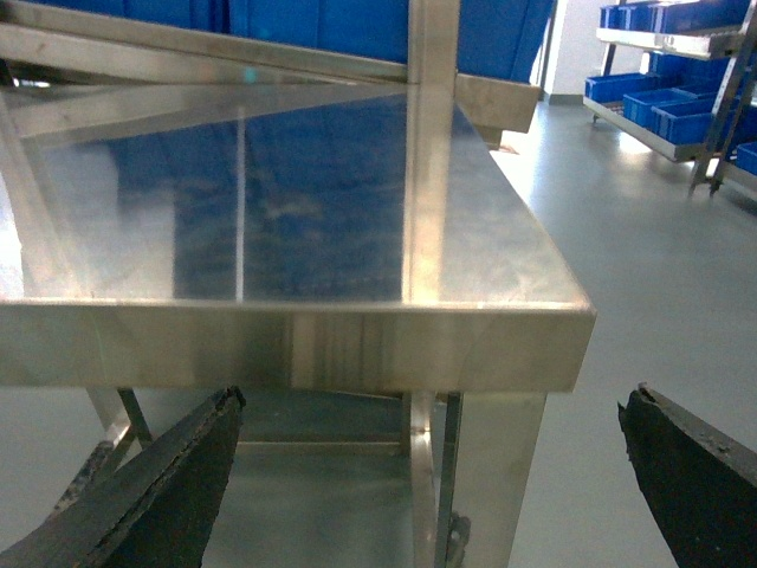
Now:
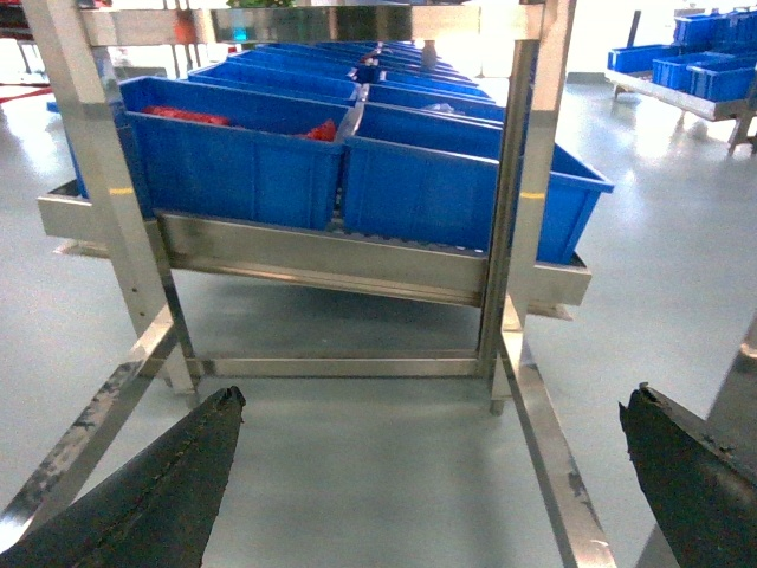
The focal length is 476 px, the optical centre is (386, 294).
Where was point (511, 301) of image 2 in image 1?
[418, 408]
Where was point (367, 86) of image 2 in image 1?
hidden
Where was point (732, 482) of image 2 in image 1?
on the gripper
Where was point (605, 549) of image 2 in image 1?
out of view
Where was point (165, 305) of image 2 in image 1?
[122, 408]
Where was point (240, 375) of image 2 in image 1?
hidden
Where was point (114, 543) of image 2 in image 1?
on the gripper
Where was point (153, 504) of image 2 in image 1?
on the gripper
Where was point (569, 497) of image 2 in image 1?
out of view
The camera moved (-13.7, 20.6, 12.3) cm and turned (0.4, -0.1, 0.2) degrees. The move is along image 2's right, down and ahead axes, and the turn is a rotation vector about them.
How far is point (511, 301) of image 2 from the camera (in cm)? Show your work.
Same point in image 1: (418, 408)
Lens distortion: small
Corrected for the turn = (418, 408) rotated by (-0.4, 0.1, -0.2) degrees = (419, 411)
Parallax in y = 411 - 301 = 110 px
Pixels from centre = 411 - 294 = 117 px
Depth = (focal length * move down - pixels from centre * move ahead) / parallax = (476 * 20.6 - 117 * 12.3) / 110 = (9805.6 - 1439.1) / 110 = 8366.5 / 110 = 76.1 cm
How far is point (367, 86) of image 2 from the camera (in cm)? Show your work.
Same point in image 1: hidden, so can't triangulate
Depth by eye ≈ 138.3 cm
